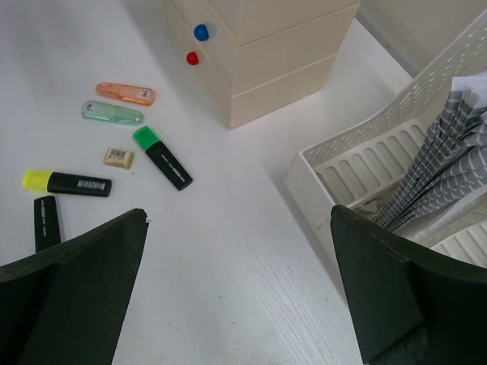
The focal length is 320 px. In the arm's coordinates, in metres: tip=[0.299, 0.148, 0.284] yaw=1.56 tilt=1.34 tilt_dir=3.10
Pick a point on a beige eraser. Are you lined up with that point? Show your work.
Beige eraser: pixel (117, 158)
Going straight down, the gripper lands at: (218, 287)
Error right in the image ≈ -0.141 m
Error up in the image ≈ 0.158 m
Image right, in the arm's axes = (cos(yaw), sin(yaw)) = (cos(1.56), sin(1.56)) = (0.011, 1.000)
Image up, in the arm's axes = (-sin(yaw), cos(yaw)) = (-1.000, 0.011)
Move = error right × image right + error up × image up = -0.141 × (0.011, 1.000) + 0.158 × (-1.000, 0.011) = (-0.160, -0.139) m
New position = tip + move = (0.299, 0.148) + (-0.160, -0.139) = (0.139, 0.009) m
Distance to move = √((-0.160)² + (-0.139)²) = 0.212 m
Lined up (within 0.02 m)? 0.212 ≥ 0.02, so no
